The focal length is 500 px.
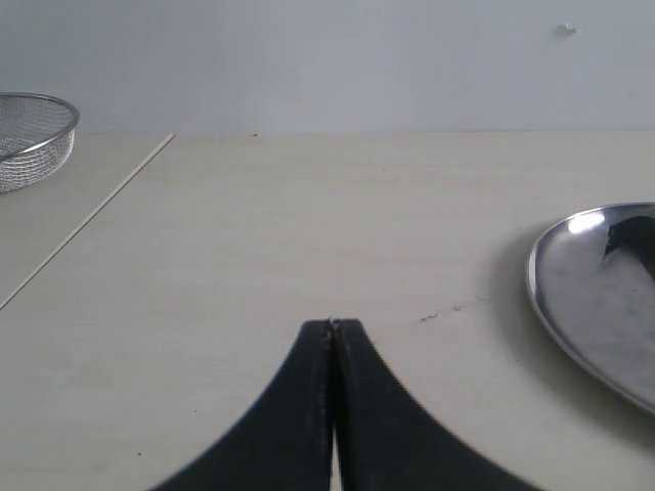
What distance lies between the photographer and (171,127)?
719 mm

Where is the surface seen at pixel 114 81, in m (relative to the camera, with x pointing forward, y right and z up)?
(0.687, -0.286, 0.191)

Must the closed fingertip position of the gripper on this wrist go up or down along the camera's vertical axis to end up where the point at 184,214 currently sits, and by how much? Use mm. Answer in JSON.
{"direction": "up", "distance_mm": 41}

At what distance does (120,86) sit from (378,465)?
722 millimetres

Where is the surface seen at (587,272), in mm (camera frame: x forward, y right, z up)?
(403, 208, -40)

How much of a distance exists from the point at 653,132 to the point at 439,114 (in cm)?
25.3

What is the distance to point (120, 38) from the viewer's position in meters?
0.648

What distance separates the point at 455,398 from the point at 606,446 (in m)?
0.084

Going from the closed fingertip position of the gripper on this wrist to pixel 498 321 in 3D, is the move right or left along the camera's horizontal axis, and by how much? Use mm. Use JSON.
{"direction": "right", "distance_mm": 125}

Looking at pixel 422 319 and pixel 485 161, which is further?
pixel 485 161

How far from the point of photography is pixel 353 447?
0.228 ft

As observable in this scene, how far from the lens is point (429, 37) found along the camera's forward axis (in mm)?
598

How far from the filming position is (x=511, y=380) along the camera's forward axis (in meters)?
0.327

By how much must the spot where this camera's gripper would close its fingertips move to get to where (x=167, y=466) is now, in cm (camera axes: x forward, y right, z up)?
(17.5, -9.3, -11.0)

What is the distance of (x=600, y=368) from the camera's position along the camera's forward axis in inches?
12.86

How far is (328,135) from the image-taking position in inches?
26.98

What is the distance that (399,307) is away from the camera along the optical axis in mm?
390

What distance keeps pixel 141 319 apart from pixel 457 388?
0.244m

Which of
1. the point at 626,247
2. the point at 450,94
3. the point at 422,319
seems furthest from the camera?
the point at 450,94

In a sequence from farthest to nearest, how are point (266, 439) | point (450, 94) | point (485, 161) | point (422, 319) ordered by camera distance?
point (450, 94) → point (485, 161) → point (422, 319) → point (266, 439)

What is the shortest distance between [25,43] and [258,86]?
1.031ft

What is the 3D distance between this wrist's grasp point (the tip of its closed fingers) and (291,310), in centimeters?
28.2

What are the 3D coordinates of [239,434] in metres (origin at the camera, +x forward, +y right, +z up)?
(0.072, -0.012, -0.030)

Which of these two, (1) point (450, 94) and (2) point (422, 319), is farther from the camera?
(1) point (450, 94)

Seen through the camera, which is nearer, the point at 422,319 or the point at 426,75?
the point at 422,319

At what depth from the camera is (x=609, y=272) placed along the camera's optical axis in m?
0.402

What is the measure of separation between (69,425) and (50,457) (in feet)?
0.074
